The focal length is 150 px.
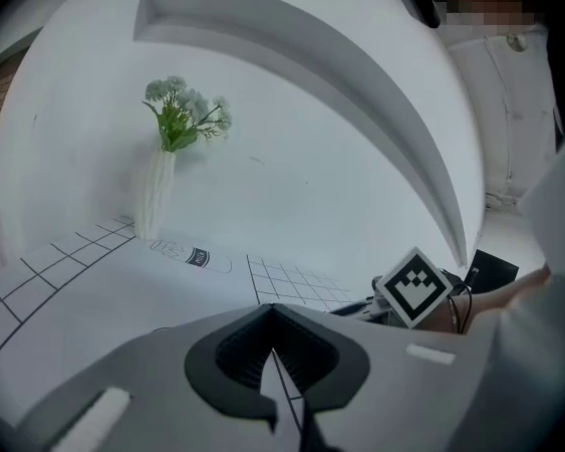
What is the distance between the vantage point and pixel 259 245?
490mm

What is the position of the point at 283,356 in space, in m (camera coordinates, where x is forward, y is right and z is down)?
(0.083, 0.001, 0.088)

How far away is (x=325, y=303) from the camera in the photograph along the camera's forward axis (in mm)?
360

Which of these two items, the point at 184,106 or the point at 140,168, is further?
the point at 140,168

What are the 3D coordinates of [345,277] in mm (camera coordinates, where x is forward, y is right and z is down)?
(671, 303, 244)

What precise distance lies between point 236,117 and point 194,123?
0.153m

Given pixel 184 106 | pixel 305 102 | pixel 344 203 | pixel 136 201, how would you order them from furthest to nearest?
pixel 344 203, pixel 305 102, pixel 136 201, pixel 184 106

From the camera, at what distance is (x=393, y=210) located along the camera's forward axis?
675 mm

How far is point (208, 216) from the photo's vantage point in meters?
0.416

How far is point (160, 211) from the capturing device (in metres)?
0.303

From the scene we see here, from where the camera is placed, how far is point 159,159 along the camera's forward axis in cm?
25.7

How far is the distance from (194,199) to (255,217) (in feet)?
0.621

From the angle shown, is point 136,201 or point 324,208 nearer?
point 136,201

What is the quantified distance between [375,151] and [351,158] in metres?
0.148

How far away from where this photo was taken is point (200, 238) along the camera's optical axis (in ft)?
1.382

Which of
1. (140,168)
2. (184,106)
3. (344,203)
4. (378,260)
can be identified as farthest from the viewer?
(378,260)

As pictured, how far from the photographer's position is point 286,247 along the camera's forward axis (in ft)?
1.727

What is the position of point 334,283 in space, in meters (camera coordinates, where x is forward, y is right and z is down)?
(0.530, 0.197, 0.215)

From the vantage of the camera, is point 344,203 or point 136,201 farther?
point 344,203

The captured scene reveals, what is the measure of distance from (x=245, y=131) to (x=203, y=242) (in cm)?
34.9

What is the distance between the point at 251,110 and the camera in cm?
38.3

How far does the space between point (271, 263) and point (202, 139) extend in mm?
430

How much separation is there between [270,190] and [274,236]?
5.96 inches
